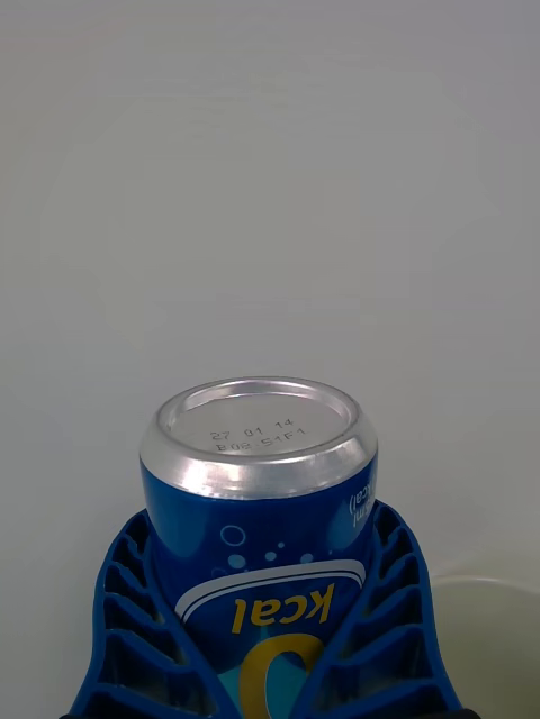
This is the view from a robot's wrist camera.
I want to know how far the spot at pixel column 394, row 475 is from the camera.

Close to 30.5 cm.

Let me check the distance from the spot at pixel column 410, row 444 to the spot at pixel column 177, row 187.

Looks like 22.0 cm.

Please tell me the depth of the spot at pixel column 252, row 142 as seen from the camera.

About 23.1 cm.

What's the z-distance of the spot at pixel column 407, row 452 from the camera?

The depth is 30.4 cm.

Looking at this photo, is the spot at pixel column 177, row 187 farther from the camera than the spot at pixel column 336, row 356? Write 1 for yes and 0 for no.

0

How far away from the viewer does the spot at pixel column 410, row 444 sit?

30.3 cm or so.

